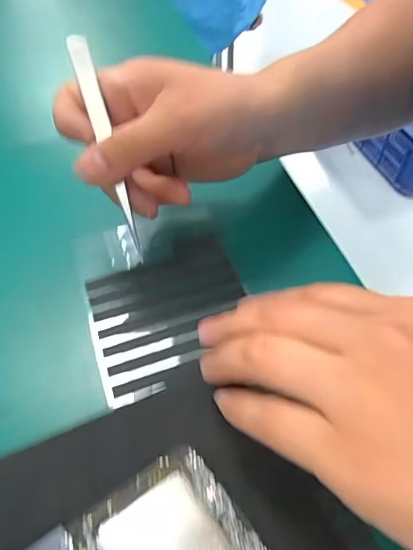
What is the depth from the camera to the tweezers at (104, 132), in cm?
23.9
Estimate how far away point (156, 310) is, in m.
0.267
